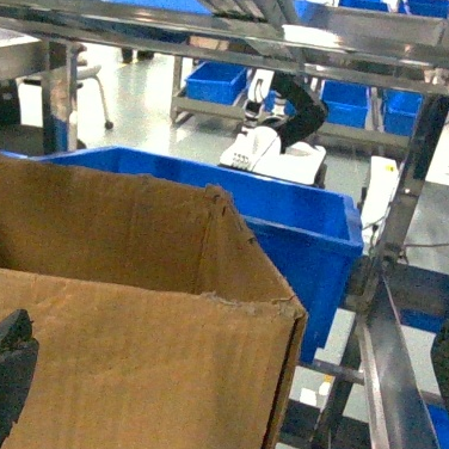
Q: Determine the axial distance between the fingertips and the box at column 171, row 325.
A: Roughly 5 inches.
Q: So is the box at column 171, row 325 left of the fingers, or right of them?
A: Left.
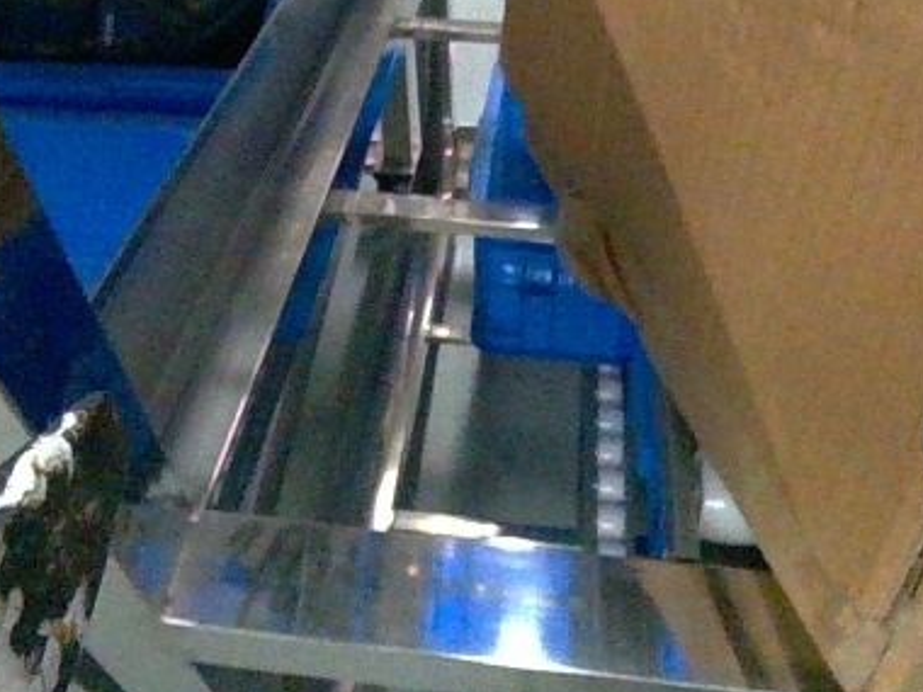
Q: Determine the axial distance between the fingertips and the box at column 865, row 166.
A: Roughly 4 inches.
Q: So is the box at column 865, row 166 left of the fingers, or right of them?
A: Right.
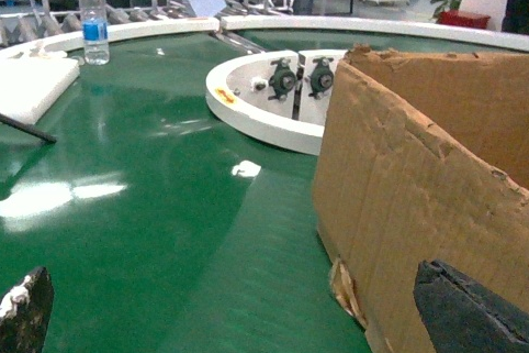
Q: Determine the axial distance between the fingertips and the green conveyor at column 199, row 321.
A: Roughly 8 inches.
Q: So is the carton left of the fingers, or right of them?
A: Right.
